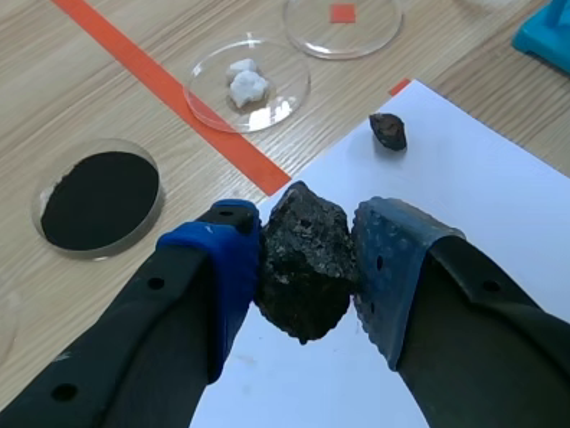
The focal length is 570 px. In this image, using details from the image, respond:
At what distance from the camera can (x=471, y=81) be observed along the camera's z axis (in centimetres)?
39.5

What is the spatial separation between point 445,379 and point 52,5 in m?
0.49

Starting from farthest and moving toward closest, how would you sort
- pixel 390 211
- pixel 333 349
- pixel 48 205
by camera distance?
1. pixel 48 205
2. pixel 333 349
3. pixel 390 211

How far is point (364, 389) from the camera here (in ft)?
0.96

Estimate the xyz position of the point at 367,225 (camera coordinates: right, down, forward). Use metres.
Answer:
(0.019, 0.003, 0.132)

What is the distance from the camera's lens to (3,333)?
324mm

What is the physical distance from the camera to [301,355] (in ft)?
1.00

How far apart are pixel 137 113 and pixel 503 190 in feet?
0.83

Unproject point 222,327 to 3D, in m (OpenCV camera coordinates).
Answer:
(-0.013, 0.024, 0.119)

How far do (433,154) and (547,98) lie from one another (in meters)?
0.09

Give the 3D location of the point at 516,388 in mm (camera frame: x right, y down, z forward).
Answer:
(35, 27, 87)

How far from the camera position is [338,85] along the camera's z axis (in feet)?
1.32

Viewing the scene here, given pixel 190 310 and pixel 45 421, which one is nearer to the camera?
pixel 45 421

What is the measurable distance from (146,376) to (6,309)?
0.953ft

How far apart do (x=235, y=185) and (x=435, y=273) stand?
267 millimetres

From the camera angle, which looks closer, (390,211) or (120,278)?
(390,211)

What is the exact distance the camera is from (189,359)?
10.5cm

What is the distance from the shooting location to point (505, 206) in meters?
0.34

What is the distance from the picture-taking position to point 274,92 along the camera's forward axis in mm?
404

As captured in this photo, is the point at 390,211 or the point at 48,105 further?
the point at 48,105

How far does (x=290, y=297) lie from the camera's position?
0.13 m

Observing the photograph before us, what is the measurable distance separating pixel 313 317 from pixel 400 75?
0.30 metres

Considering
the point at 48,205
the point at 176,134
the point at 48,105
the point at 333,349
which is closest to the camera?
the point at 333,349
